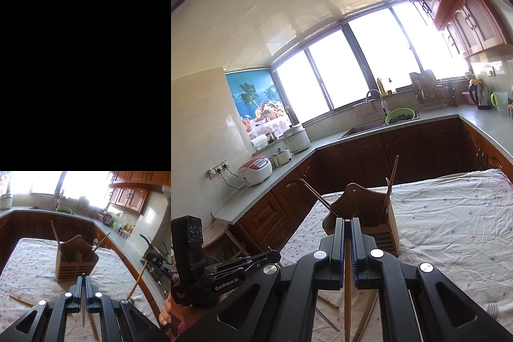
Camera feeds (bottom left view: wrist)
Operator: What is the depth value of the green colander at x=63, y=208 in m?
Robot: 1.38 metres
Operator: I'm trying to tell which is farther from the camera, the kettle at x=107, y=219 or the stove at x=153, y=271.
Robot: the kettle
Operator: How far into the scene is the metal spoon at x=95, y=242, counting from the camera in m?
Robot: 0.34 metres
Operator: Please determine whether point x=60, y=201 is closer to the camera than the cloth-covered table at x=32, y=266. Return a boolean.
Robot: false
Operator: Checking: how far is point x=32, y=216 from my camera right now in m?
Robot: 1.01 metres
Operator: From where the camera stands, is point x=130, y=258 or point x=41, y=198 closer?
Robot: point x=130, y=258
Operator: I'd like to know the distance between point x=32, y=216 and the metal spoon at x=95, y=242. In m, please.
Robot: 1.25 metres
